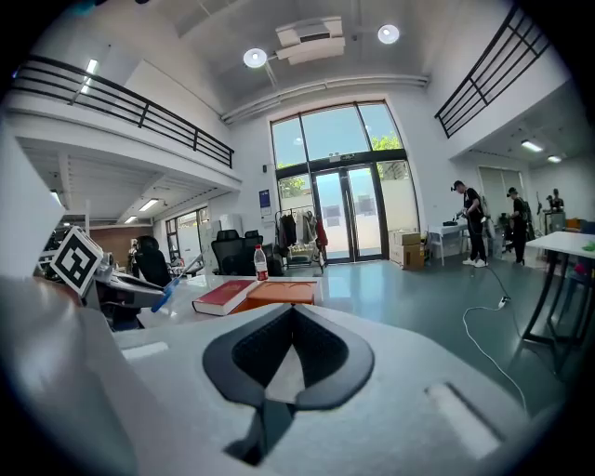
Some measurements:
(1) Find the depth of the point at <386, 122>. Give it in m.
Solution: About 2.81 m.
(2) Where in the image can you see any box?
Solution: <278, 292>
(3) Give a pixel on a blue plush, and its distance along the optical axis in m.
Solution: No blue plush in this image.
